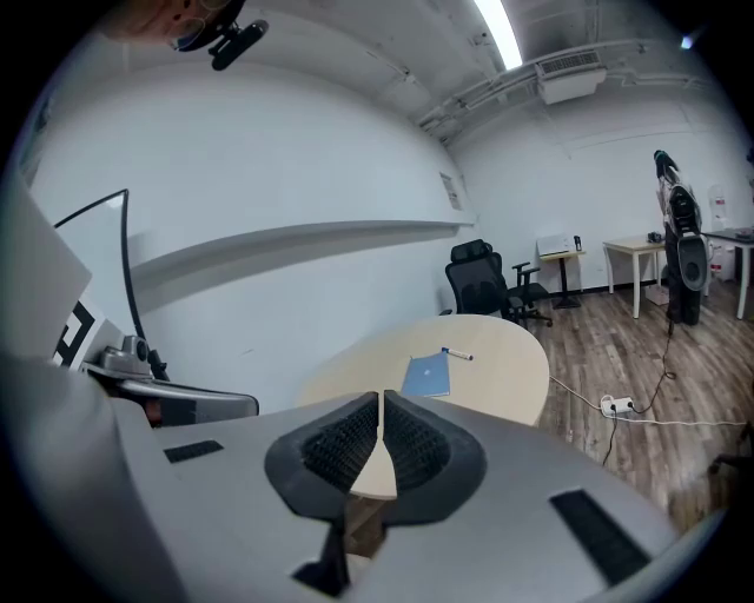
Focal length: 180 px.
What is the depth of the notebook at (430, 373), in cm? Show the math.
Physical span: about 15.2 cm
Edge pixels: (405, 375), (449, 372)
Span in pixels = sqrt((449 - 405)^2 + (375 - 372)^2) = 44 px
Distance from the camera = focal length * physical span / span in pixels = 180 * 15.2 / 44 = 62.2 cm
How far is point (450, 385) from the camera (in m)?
0.49
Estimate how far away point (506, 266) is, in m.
2.71
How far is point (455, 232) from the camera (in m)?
2.46
